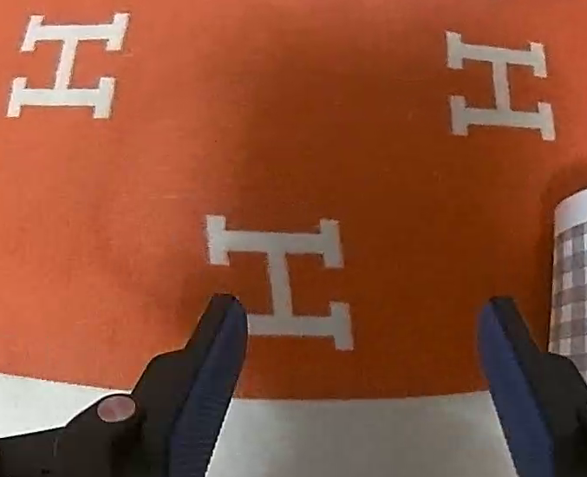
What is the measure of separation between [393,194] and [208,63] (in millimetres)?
87

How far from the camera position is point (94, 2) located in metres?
0.198

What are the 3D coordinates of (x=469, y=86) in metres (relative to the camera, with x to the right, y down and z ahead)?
(0.071, -0.061, 0.202)

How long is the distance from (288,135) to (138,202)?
2.39 inches

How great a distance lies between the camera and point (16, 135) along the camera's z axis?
7.45 inches

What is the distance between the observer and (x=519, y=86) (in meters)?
0.203

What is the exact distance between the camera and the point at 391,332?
0.187 metres

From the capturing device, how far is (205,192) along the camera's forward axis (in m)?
0.190

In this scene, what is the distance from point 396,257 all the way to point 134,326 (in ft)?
0.319

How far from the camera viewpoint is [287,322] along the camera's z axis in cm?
18.6

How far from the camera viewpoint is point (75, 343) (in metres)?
0.180

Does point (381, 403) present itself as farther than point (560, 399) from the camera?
Yes

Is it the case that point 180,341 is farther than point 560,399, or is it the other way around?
point 180,341

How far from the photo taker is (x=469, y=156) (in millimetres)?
197

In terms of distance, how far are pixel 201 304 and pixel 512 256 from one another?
0.384 ft

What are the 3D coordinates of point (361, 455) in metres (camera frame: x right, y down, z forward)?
(0.022, 0.079, 0.180)

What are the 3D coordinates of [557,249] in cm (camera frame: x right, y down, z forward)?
(9.2, 0.6, 17.1)

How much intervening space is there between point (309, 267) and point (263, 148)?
46 millimetres

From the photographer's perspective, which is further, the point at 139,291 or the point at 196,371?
the point at 139,291

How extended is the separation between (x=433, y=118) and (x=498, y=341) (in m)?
0.116

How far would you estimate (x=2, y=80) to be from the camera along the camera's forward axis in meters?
0.192
